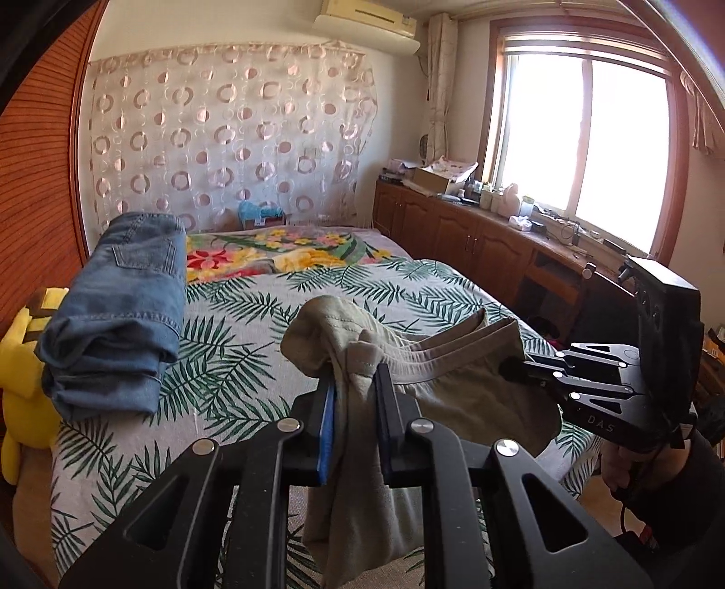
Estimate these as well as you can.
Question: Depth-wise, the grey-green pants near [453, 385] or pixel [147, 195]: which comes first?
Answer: the grey-green pants near [453, 385]

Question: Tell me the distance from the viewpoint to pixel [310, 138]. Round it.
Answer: 6 feet

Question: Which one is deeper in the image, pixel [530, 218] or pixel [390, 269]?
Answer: pixel [530, 218]

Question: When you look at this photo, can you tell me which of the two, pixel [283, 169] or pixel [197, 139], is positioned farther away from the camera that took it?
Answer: pixel [283, 169]

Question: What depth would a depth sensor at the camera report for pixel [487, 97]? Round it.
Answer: 5 feet

